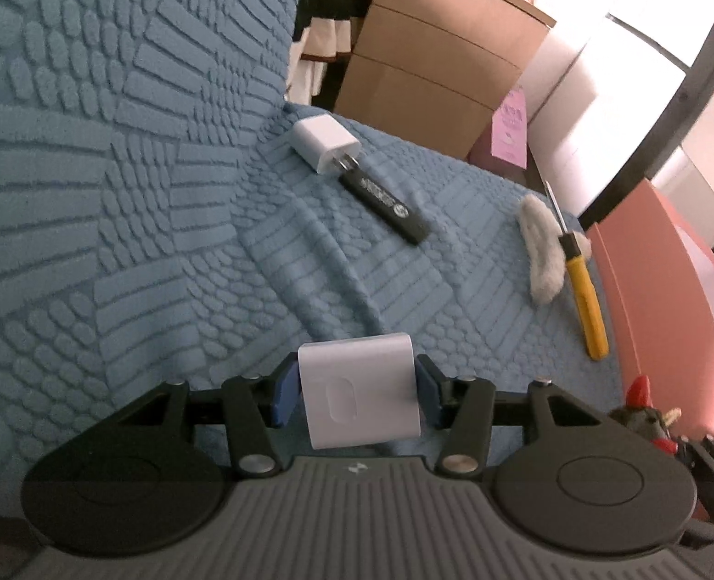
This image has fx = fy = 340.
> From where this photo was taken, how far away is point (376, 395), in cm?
Along the camera's viewing axis, point (376, 395) is 13.7 cm out.
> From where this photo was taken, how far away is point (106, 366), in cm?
Along the camera's viewing axis, point (106, 366) is 11.5 cm out.
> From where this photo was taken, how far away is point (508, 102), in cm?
Along the camera's viewing axis, point (508, 102) is 98.8 cm out.
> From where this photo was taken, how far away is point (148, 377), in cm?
Along the camera's viewing axis, point (148, 377) is 13.9 cm out.
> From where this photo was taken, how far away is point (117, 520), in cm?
Along the camera's viewing axis, point (117, 520) is 3.7 cm out.
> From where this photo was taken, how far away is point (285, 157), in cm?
Along the camera's viewing axis, point (285, 157) is 26.3 cm out.
